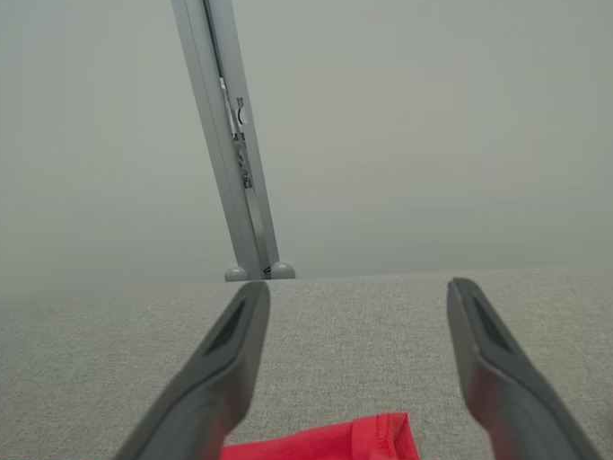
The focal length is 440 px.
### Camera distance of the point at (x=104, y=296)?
Roughly 45.2 cm

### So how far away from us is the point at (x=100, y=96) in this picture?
Roughly 68.2 cm

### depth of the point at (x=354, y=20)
Roughly 58.2 cm

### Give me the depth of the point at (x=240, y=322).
Roughly 9.2 cm

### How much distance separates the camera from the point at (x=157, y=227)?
Roughly 75.1 cm

